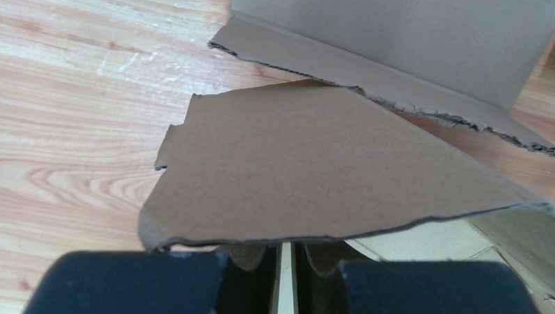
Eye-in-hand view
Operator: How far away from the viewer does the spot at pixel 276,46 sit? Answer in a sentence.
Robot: The distance between the camera and the spot at pixel 276,46 comes out to 14.5cm.
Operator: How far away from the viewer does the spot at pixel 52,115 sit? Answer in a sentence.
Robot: The distance between the camera and the spot at pixel 52,115 comes out to 16.7cm.
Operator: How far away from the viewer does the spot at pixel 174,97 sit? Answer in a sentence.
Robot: The distance between the camera and the spot at pixel 174,97 comes out to 16.8cm.
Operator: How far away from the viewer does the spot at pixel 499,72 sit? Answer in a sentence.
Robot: The distance between the camera and the spot at pixel 499,72 comes out to 17.2cm.
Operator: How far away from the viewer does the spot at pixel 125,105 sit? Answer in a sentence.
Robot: The distance between the camera and the spot at pixel 125,105 comes out to 16.8cm.
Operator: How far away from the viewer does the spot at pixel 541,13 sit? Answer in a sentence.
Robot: The distance between the camera and the spot at pixel 541,13 comes out to 16.3cm.
